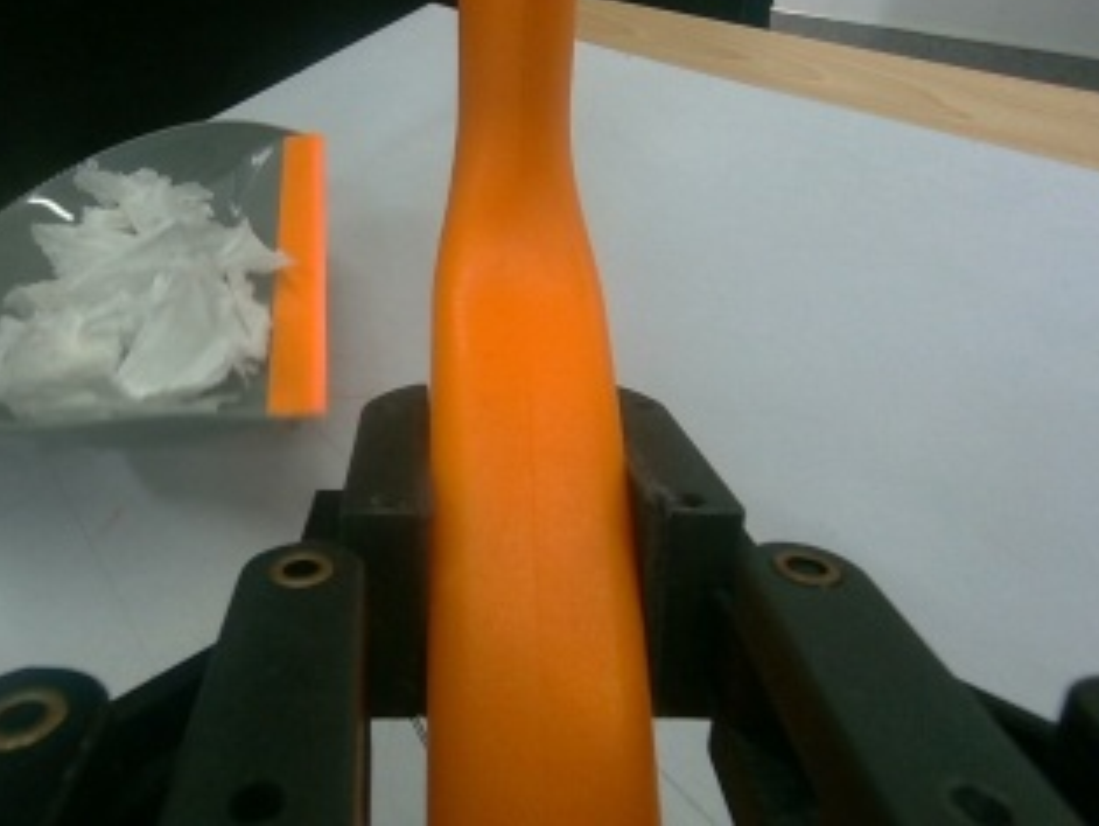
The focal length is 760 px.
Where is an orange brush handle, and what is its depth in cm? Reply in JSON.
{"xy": [537, 694], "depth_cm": 7.2}
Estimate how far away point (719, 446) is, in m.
0.25
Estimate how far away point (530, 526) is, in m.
0.08
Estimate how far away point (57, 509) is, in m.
0.29
